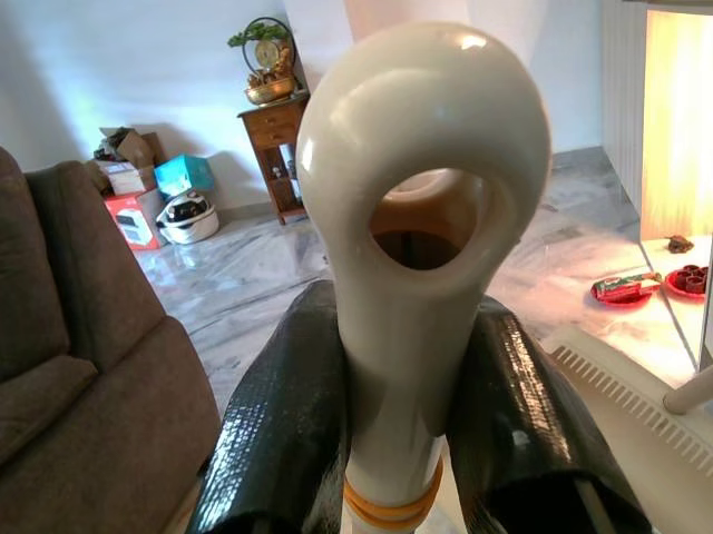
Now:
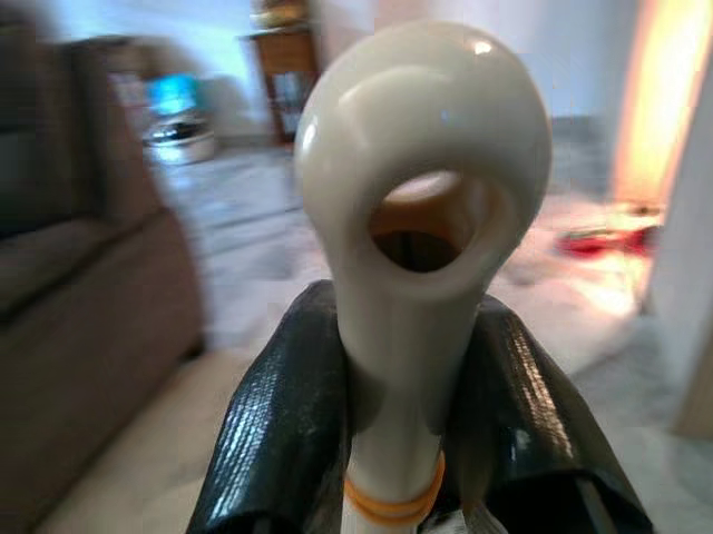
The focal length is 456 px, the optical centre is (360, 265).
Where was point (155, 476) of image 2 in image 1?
out of view
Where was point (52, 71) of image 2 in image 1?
[27, 204]
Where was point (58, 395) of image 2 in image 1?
out of view
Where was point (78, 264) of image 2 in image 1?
[66, 406]
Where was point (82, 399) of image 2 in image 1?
out of view
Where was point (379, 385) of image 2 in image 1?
on the gripper
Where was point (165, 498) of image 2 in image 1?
out of view
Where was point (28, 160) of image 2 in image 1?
[4, 302]
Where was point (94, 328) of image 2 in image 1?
[88, 475]
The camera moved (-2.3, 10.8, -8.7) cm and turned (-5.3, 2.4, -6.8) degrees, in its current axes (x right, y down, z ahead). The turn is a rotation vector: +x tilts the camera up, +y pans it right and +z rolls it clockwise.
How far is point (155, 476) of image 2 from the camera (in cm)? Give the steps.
Match in image 1: out of view, so can't triangulate
Depth: about 96.6 cm
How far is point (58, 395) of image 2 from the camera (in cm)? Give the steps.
Match in image 1: out of view, so can't triangulate
Depth: about 83.6 cm
